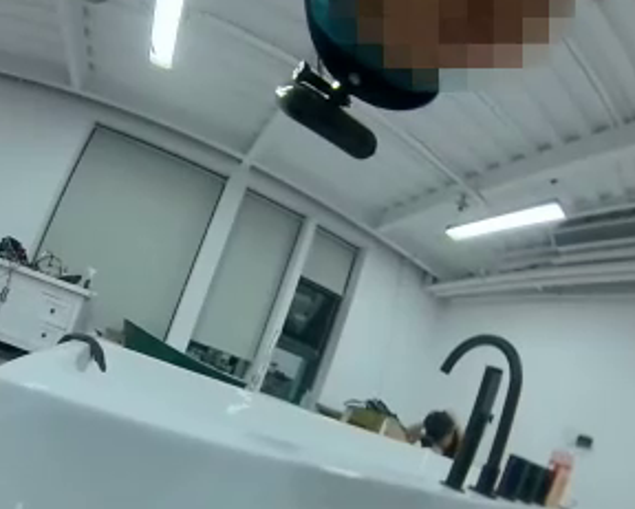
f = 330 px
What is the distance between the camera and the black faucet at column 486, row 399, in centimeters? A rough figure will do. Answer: Its depth is about 46 centimeters.
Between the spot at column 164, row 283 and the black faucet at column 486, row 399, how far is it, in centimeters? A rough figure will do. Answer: Straight line: 309 centimeters.
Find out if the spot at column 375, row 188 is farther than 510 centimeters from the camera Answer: No
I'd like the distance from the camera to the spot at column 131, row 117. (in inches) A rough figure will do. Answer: The camera is 124 inches from the spot at column 131, row 117.
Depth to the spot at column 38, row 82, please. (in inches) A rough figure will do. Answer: Its depth is about 99 inches.
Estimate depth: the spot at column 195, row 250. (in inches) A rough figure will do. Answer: Roughly 128 inches.
